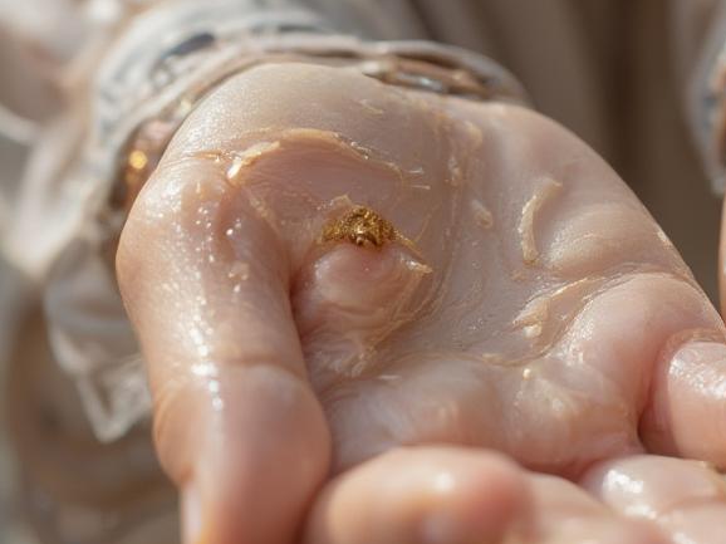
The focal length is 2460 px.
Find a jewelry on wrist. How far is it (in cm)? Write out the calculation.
Location: (320, 52)
Endpoints: (131, 133), (501, 67)
Size in pixels = √((501 − 131)² + (133 − 67)²) = 376 px
Actual size ≈ 6.4 cm
Distance = focal length × actual size / size in pixels = 2460 × 6.4 / 376 = 41.9 cm
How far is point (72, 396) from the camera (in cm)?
45.3
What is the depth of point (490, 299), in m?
0.38
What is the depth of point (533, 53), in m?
0.53
